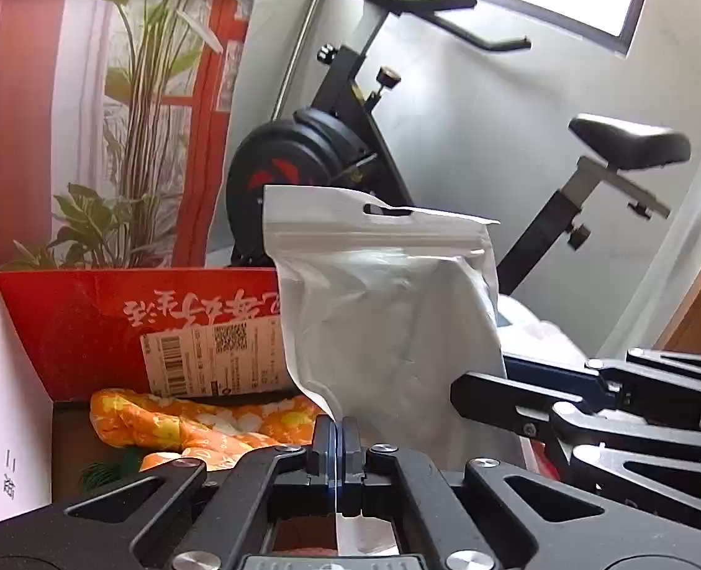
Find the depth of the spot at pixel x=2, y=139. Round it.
54 cm

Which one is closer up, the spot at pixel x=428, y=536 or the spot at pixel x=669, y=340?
the spot at pixel x=428, y=536

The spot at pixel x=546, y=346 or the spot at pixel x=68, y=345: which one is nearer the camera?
the spot at pixel x=68, y=345

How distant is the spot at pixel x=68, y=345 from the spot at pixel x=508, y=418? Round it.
28 cm

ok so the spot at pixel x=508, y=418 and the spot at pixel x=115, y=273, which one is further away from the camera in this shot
the spot at pixel x=115, y=273

